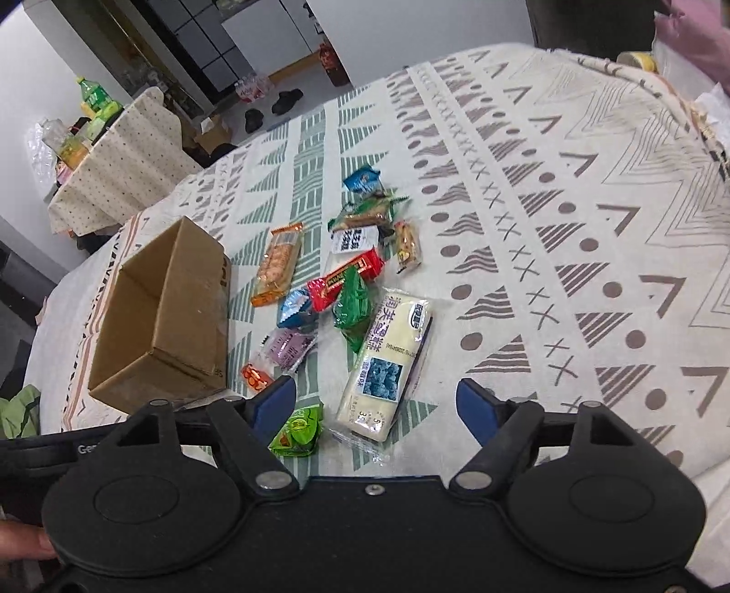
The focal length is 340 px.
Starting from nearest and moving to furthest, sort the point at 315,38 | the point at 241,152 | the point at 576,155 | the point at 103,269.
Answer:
1. the point at 576,155
2. the point at 241,152
3. the point at 103,269
4. the point at 315,38

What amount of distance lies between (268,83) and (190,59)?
115.9cm

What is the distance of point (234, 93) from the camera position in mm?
2633

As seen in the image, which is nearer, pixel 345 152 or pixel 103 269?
pixel 345 152

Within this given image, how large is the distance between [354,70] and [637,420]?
1.633 m

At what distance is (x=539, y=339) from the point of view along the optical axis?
0.227 meters

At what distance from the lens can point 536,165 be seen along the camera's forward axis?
30.9 cm

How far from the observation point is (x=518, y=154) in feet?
1.073

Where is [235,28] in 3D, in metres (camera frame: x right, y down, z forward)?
(-1.056, -2.063, 1.797)

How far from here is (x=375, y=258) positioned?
0.285 metres

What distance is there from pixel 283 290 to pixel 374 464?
207mm

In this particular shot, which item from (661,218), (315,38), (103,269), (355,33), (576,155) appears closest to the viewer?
(661,218)

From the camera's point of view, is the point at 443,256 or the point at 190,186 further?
the point at 190,186

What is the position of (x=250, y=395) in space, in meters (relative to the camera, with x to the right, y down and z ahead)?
(-0.121, 0.094, 0.309)

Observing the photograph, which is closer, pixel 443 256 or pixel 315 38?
pixel 443 256

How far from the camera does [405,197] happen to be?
352mm

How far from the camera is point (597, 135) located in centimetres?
28.6

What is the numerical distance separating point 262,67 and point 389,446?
9.529 ft

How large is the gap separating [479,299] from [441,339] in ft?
0.147

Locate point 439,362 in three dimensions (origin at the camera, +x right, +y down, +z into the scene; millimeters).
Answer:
(49, 48, 251)

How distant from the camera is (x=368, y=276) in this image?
0.926 feet

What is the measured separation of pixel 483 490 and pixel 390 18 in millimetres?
1610

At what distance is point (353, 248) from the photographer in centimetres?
31.8
